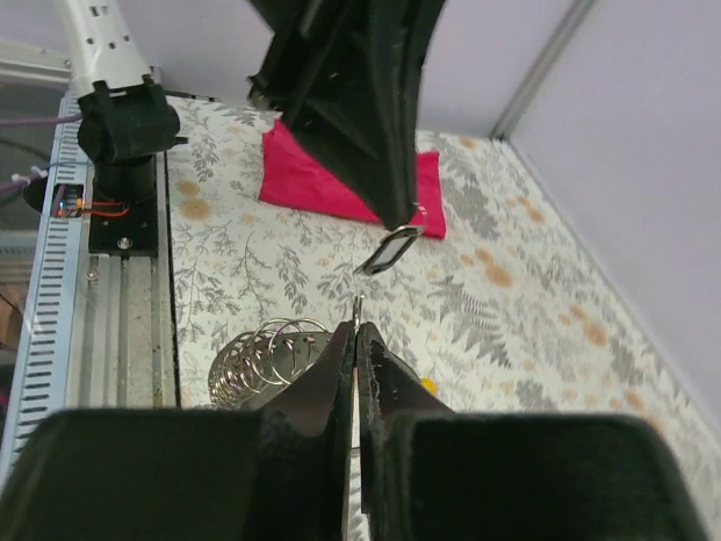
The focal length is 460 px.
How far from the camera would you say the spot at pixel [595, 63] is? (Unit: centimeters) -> The depth is 84.3 centimeters.
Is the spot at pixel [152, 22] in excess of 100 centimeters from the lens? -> no
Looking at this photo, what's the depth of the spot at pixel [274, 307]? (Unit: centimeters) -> Its depth is about 52.9 centimeters.
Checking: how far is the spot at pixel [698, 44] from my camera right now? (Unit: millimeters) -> 684 millimeters, roughly.
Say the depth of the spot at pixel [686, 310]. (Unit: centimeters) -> Depth: 70.3 centimeters.
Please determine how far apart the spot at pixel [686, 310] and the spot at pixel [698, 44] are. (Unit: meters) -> approx 0.406 meters
